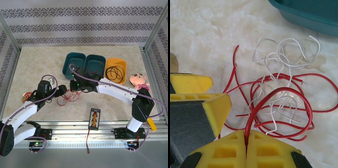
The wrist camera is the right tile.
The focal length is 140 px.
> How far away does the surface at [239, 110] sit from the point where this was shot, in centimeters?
27.0 centimeters.
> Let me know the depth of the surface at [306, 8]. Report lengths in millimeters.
240 millimeters.
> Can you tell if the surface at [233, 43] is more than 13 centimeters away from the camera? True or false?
True.
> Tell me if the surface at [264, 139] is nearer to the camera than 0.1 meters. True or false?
True.
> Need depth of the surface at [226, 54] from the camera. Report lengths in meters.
0.292 meters.
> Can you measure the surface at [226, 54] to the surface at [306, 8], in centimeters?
17.0 centimeters.
